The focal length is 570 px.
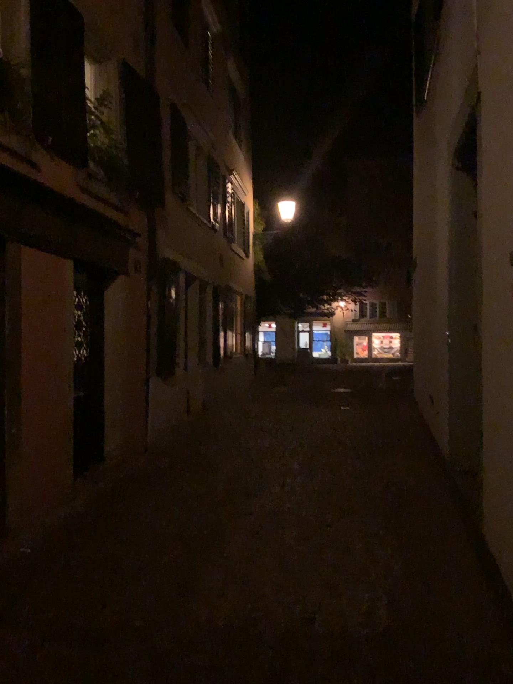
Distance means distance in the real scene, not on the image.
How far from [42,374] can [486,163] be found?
3493 mm

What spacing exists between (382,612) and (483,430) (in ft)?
4.07

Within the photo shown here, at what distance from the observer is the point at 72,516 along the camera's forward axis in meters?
4.52

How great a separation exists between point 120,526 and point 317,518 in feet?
5.00

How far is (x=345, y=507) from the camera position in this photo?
184 inches

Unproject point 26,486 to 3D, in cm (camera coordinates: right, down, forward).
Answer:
(-170, 113, 423)

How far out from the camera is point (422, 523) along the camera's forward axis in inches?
167

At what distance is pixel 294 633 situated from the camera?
2877 mm

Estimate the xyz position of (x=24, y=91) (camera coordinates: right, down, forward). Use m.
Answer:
(-1.57, -1.66, 3.88)

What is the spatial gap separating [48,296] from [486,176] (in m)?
3.30

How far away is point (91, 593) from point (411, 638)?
180cm

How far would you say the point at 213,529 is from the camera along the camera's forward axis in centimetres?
432

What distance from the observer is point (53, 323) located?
4633 mm

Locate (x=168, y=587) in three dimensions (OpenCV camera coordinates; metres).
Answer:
(-0.52, 1.51, 3.40)

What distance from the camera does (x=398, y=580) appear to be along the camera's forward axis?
3.39 metres

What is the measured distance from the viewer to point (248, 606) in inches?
124

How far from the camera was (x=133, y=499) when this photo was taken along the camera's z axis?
4957mm
